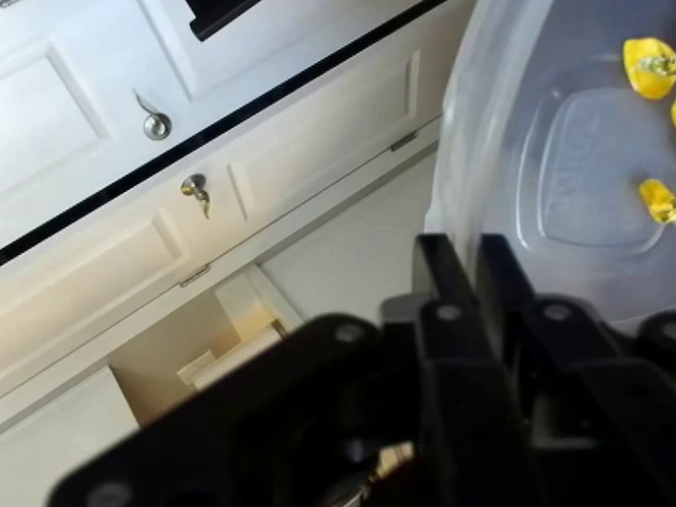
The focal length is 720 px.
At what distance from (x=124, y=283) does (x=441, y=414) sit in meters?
2.162

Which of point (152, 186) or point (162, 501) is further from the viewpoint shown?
point (152, 186)

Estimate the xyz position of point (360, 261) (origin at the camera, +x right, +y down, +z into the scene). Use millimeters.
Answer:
(73, 24, 2347)

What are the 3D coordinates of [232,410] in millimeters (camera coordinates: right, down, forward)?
(-15, 22, 102)

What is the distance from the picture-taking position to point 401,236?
2359mm

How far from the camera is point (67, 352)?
224.5 centimetres

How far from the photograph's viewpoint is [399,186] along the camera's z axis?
2481mm

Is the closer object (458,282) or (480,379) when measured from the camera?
(480,379)

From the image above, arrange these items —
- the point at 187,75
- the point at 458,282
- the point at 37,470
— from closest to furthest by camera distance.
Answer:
the point at 458,282
the point at 187,75
the point at 37,470

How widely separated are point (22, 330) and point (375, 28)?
1.320 metres

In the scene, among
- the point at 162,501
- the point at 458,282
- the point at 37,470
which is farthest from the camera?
the point at 37,470

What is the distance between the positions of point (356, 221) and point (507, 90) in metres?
2.280

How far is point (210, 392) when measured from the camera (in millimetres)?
107

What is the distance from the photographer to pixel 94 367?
94.50 inches

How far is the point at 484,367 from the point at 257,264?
2.367m

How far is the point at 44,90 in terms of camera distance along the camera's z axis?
5.251 feet

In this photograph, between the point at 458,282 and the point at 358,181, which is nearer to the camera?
the point at 458,282

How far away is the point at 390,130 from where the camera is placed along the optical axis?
2.334m

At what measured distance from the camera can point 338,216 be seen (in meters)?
2.477

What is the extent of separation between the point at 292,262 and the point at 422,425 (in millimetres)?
2327

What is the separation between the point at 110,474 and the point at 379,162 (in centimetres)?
236.6

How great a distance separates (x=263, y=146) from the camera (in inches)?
80.85

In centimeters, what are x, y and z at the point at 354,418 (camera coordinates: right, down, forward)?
(0.3, 2.8, 12.3)
